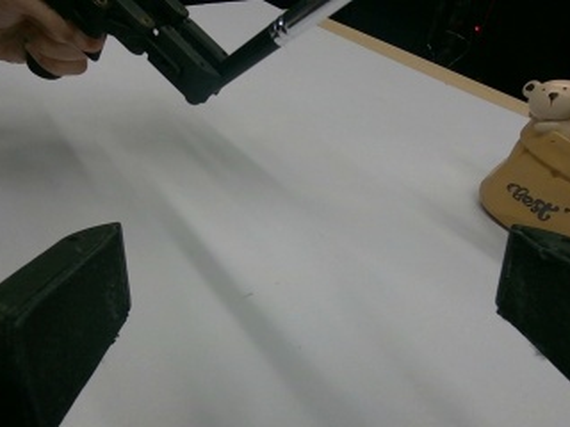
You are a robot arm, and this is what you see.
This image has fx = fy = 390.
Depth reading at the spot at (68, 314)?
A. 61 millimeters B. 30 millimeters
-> A
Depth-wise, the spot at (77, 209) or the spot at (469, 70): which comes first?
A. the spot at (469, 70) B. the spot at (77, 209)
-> B
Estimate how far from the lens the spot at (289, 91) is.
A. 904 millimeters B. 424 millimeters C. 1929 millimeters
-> B
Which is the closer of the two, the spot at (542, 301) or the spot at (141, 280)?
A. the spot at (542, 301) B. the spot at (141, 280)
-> A
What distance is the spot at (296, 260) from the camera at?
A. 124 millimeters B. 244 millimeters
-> B
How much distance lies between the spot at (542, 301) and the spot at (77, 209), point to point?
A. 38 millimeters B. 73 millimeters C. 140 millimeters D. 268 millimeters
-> D
